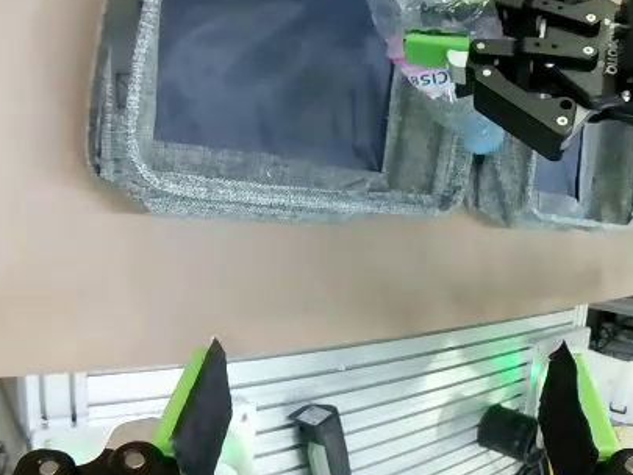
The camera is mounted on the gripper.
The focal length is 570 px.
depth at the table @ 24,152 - 30.4 centimetres.
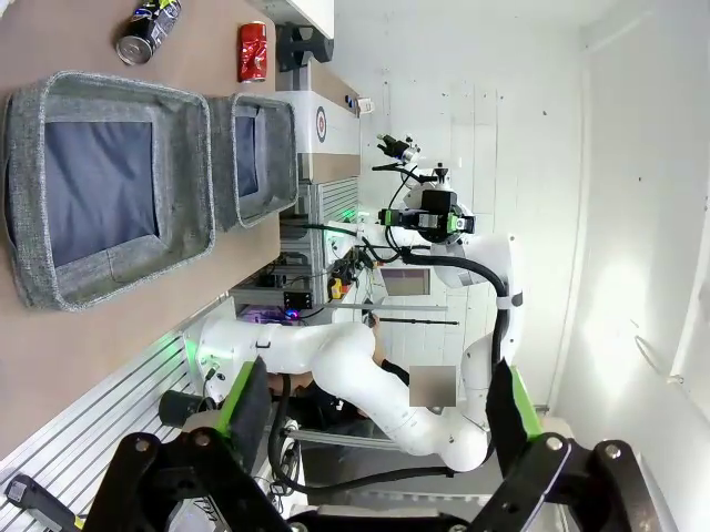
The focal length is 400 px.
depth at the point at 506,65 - 278.5 centimetres.
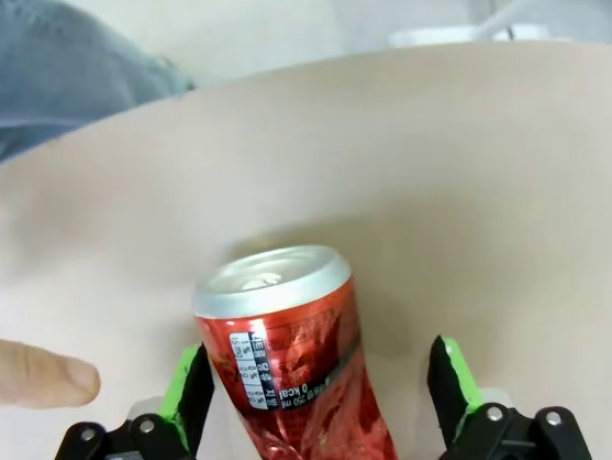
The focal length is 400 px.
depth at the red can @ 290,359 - 10.4 centimetres.
